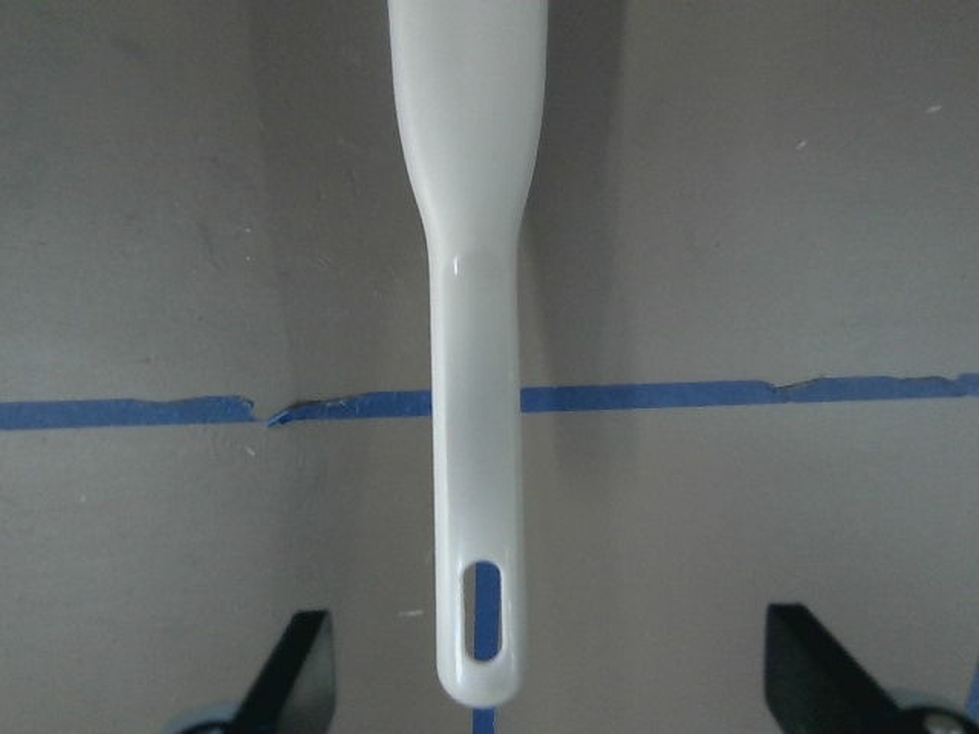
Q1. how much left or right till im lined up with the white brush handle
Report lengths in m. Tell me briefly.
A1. Best guess: 0.018 metres to the left.

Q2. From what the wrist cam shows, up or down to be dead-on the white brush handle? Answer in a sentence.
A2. Head up to aim at the white brush handle.

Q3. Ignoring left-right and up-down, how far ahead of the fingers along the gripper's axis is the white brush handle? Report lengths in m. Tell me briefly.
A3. 0.025 metres.

